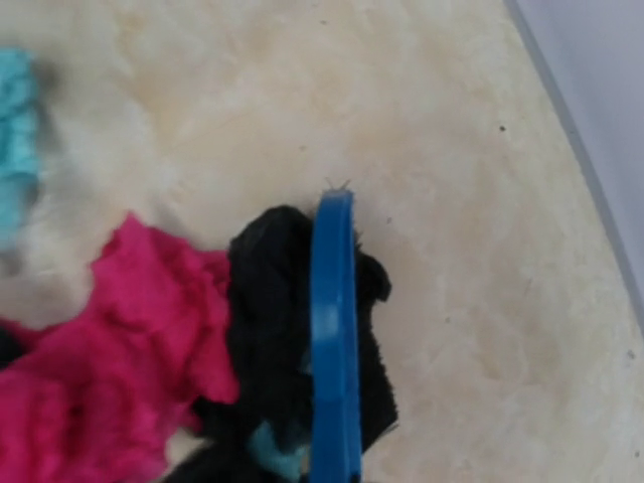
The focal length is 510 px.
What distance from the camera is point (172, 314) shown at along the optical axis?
142mm

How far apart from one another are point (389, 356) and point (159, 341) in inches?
3.94

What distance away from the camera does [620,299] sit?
0.301 m

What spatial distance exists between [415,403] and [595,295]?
0.495ft

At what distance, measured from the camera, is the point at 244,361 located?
6.22 inches

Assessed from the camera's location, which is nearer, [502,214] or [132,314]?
[132,314]

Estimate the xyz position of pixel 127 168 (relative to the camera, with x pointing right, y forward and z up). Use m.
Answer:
(-0.062, 0.162, 0.024)

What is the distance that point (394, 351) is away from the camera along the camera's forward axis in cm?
20.8

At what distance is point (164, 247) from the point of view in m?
0.152

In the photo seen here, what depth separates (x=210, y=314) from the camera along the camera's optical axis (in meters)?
0.156

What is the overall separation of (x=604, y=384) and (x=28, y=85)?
13.02 inches

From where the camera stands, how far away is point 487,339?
0.771ft

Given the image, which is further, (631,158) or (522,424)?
(631,158)

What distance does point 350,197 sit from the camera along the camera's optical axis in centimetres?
15.4

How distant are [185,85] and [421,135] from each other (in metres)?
0.107

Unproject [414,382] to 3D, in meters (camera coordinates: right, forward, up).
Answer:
(0.041, 0.211, -0.060)

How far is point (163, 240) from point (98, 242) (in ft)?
0.072

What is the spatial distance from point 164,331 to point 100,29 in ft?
0.342

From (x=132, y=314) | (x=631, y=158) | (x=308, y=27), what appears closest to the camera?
(x=132, y=314)

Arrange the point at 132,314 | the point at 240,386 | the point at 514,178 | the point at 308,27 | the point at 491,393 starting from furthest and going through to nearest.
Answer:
the point at 514,178, the point at 491,393, the point at 308,27, the point at 240,386, the point at 132,314

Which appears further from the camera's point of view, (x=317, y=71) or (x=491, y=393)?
(x=491, y=393)

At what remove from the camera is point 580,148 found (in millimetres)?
297

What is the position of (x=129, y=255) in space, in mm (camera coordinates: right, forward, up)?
(-54, 142, -4)
